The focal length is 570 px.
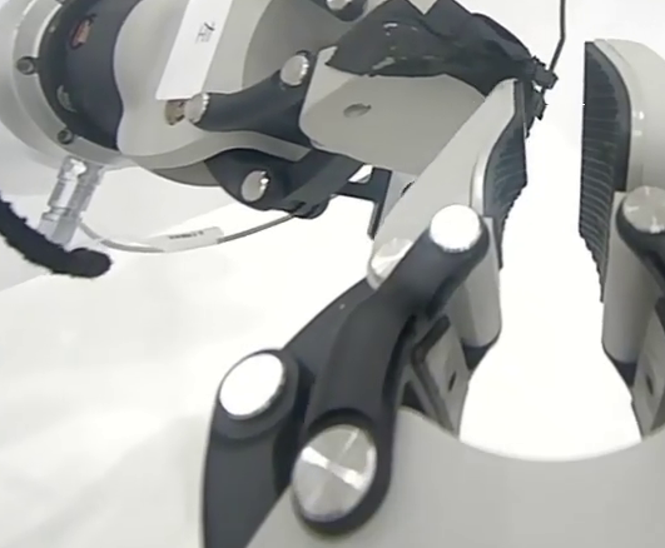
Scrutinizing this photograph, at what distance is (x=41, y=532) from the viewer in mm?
435

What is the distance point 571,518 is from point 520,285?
41.8cm

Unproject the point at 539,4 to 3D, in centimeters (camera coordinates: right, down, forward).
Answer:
(71.8, -97.7, 188.2)

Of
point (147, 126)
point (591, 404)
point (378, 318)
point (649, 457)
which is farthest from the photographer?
point (591, 404)

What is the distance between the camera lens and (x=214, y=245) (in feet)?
1.727

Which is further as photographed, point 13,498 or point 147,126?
point 13,498

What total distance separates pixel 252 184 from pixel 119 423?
327 mm

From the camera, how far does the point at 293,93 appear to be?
0.462 feet

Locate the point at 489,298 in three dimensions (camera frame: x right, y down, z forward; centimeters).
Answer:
(2.3, 0.5, 8.9)

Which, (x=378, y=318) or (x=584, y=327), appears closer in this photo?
(x=378, y=318)

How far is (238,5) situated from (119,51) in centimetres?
4.3

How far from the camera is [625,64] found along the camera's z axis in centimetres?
9.1

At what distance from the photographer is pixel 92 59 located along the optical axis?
0.198 meters

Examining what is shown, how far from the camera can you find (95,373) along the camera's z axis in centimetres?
48.4

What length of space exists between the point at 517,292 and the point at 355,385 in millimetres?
407

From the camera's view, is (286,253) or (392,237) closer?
(392,237)

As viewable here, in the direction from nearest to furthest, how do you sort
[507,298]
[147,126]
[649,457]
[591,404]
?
[649,457] → [147,126] → [591,404] → [507,298]

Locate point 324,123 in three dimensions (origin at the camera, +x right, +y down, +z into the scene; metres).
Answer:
(-0.003, -0.035, 0.139)

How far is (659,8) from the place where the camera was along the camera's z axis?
1754mm

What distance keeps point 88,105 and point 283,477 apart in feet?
0.539

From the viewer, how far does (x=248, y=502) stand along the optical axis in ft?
0.248

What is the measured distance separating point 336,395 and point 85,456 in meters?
0.406

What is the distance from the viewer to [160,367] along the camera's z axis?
47.6 cm
